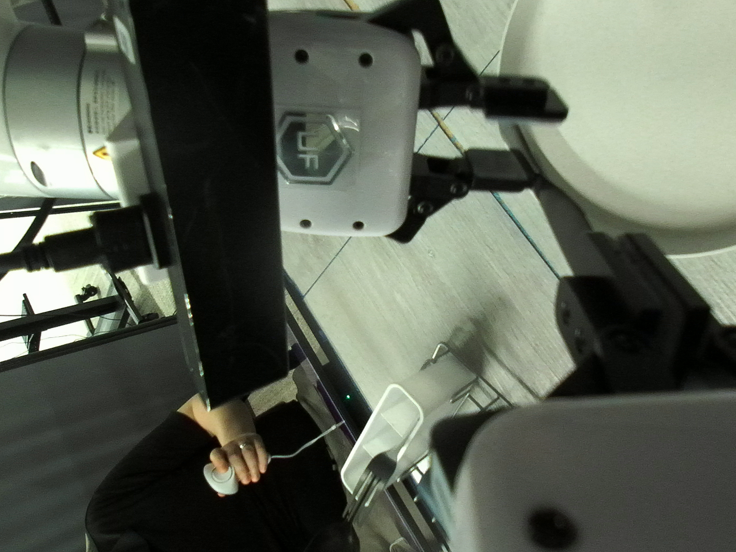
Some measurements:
<question>Is the fork near (380, 468) nearer than 80 cm to the camera or not?</question>
<answer>Yes</answer>
<question>At what distance from the camera does the spot at pixel (730, 137) appear?</question>
<answer>35.5 cm</answer>
<question>Between the spot at pixel (623, 240) and the fork near (380, 468), how far is it?</question>
<answer>38.5 cm</answer>
